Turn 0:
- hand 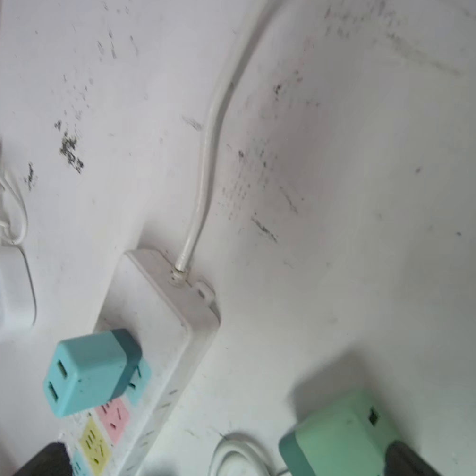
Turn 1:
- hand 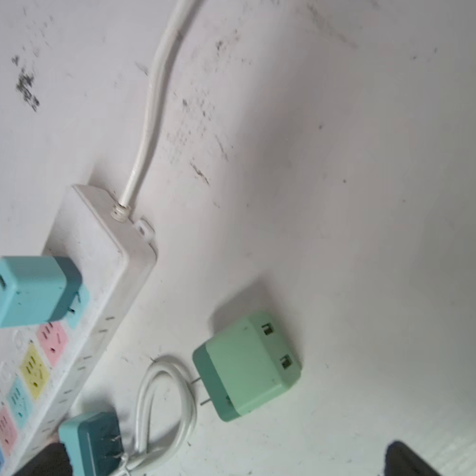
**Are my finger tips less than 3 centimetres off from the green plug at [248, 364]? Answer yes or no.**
no

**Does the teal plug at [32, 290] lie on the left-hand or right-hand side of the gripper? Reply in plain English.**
For the teal plug at [32, 290], it's left.

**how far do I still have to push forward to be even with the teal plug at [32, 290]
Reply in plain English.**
11.0 centimetres ahead.

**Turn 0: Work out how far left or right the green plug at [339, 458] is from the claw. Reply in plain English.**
Estimate: 4.9 centimetres right.

